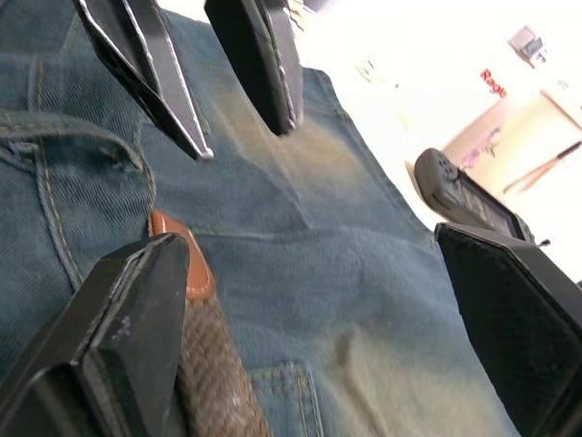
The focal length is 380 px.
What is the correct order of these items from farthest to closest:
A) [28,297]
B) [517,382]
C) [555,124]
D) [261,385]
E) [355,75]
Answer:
[355,75] > [555,124] > [261,385] > [28,297] > [517,382]

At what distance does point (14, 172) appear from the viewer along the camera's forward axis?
0.124 metres

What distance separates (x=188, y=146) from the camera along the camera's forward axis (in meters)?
0.099

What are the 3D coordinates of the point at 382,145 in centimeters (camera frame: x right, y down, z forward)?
(12.0, -9.6, 49.3)

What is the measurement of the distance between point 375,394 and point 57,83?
0.205 m

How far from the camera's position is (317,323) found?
0.196 metres

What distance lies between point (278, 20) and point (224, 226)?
114 mm

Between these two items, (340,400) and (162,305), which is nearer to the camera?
(162,305)

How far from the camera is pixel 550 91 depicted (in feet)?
1.594

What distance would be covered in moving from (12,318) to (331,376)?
13.2 cm

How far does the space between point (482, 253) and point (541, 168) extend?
1.803 feet

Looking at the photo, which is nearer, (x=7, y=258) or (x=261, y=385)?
(x=7, y=258)

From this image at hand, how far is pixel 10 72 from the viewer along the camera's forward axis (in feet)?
0.463

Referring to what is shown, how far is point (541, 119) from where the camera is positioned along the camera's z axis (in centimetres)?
48.9

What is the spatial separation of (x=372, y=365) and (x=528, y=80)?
50.3 cm

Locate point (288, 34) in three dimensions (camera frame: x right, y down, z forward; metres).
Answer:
(-0.001, -0.057, 0.116)

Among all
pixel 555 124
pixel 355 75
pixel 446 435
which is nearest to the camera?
pixel 446 435

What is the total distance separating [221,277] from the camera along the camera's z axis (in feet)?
0.575

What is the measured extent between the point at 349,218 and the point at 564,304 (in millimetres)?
238

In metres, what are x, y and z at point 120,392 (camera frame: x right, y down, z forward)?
(-0.027, 0.028, 0.059)

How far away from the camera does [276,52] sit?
0.363ft

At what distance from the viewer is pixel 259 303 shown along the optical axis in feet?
0.597

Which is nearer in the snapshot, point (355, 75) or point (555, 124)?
point (555, 124)
